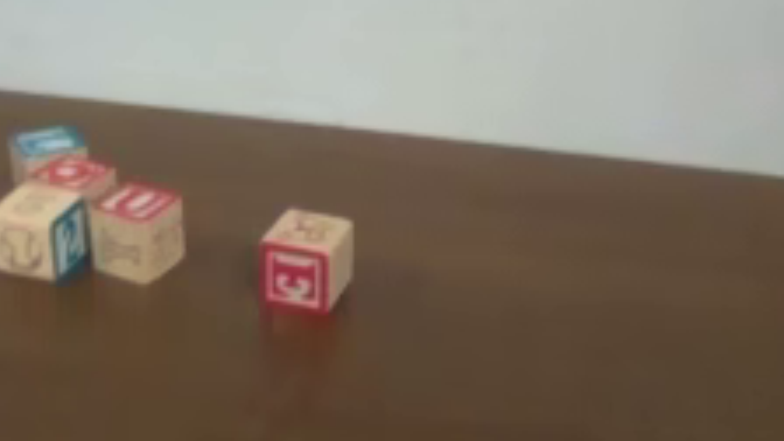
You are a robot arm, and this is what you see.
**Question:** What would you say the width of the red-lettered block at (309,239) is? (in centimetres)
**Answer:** It's about 3.8 centimetres across.

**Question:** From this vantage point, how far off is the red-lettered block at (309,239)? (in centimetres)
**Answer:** The camera is 47.2 centimetres from the red-lettered block at (309,239).

